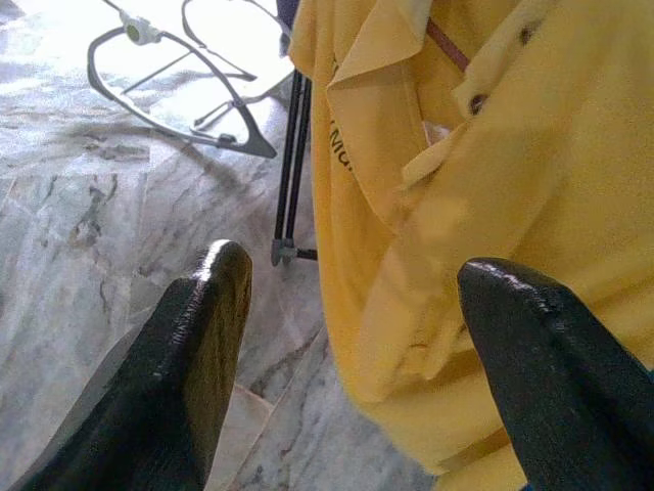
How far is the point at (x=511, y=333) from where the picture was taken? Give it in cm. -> 7.7 centimeters
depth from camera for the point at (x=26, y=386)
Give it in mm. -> 687 millimeters
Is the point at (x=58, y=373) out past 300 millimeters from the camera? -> yes
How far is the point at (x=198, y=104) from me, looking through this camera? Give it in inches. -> 47.8 inches
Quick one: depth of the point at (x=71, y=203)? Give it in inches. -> 36.5 inches
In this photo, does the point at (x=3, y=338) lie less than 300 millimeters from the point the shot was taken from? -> no
